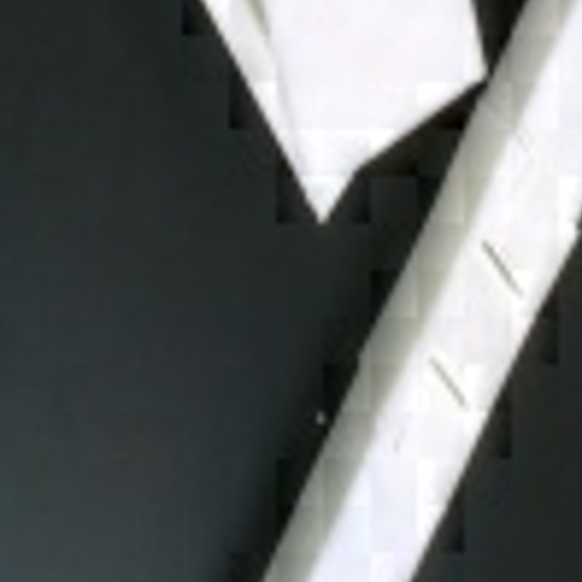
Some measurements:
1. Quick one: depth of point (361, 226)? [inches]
~9.4 inches.
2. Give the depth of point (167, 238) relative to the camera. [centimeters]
~23.8 centimeters.
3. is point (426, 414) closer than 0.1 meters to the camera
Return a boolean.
False
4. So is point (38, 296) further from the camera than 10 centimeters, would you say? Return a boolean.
True
